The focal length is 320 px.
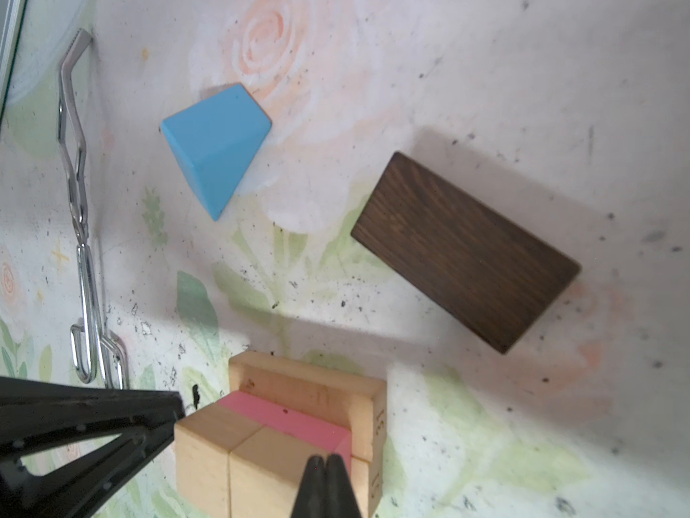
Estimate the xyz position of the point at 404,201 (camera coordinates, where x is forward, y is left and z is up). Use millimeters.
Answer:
(104, -18, 16)

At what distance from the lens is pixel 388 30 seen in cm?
11.9

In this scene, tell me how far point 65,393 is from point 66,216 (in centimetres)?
19.8

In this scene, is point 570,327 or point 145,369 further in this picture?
point 145,369

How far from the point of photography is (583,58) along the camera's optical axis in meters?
0.096

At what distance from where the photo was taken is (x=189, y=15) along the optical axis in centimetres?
16.5

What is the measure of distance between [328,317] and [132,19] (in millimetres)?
192

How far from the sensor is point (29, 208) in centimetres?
27.6

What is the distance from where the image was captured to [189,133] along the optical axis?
5.35 inches

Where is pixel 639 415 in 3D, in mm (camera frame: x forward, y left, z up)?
(92, -81, -41)

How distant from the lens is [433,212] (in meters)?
0.101

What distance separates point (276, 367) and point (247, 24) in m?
0.141

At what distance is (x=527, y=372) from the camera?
0.104 meters

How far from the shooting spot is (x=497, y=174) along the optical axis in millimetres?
106

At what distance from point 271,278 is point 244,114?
68mm

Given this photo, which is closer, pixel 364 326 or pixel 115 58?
pixel 364 326

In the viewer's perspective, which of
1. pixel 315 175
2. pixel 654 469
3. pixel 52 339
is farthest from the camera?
pixel 52 339

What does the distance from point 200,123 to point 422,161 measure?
9.3 centimetres

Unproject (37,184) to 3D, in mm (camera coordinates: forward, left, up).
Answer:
(263, 260, 59)

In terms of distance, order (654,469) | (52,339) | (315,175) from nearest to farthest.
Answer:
(654,469), (315,175), (52,339)

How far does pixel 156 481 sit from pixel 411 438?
20.2 centimetres

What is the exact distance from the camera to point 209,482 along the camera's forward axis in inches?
4.16

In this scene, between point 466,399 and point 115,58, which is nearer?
point 466,399
